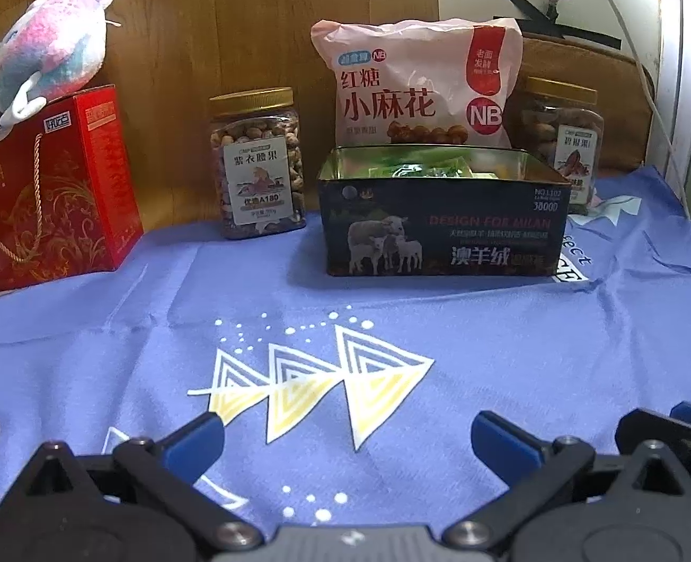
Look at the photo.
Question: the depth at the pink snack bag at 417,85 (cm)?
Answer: 38.1 centimetres.

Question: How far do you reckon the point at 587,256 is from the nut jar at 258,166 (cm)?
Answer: 34.2 centimetres.

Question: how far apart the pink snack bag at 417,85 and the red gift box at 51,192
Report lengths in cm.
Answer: 39.8 centimetres.

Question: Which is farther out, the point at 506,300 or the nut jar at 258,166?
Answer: The nut jar at 258,166.

